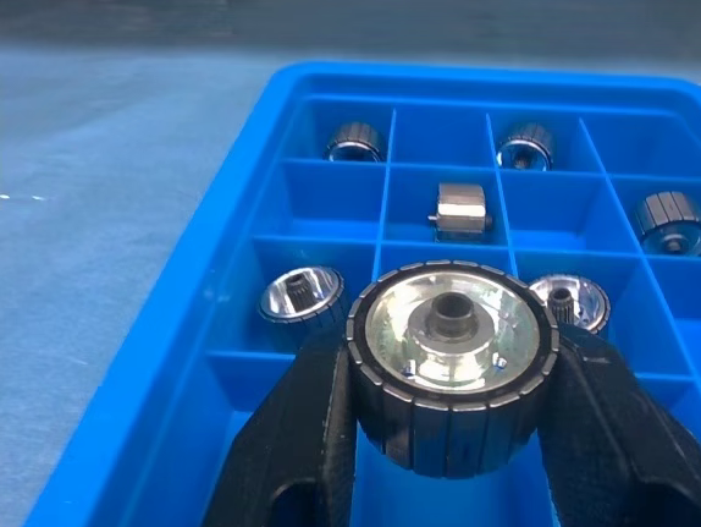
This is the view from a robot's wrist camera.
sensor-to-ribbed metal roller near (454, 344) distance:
3.5 in
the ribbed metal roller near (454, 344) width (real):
1.3 in
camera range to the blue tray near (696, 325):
7.9 in
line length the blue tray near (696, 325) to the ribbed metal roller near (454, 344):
6.3 in
